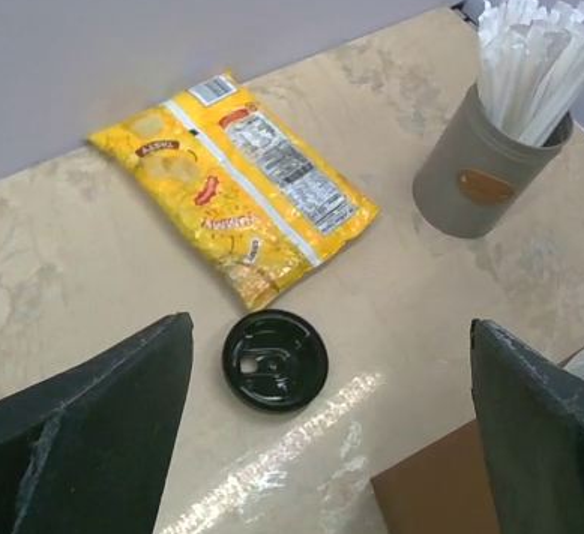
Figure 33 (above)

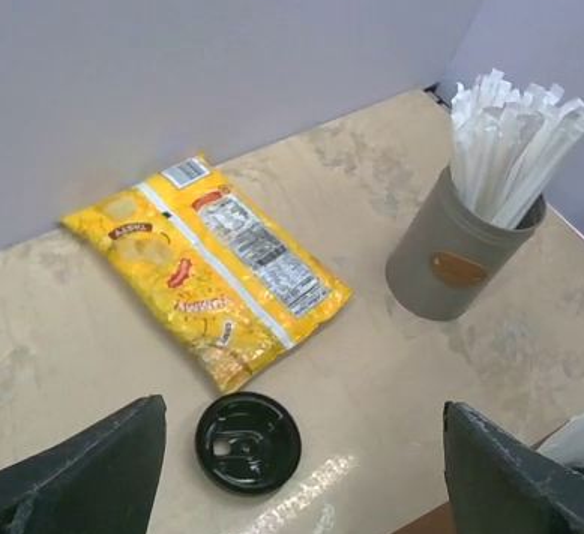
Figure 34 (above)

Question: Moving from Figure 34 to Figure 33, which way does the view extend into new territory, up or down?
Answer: down

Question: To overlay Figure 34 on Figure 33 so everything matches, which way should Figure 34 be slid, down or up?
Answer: up

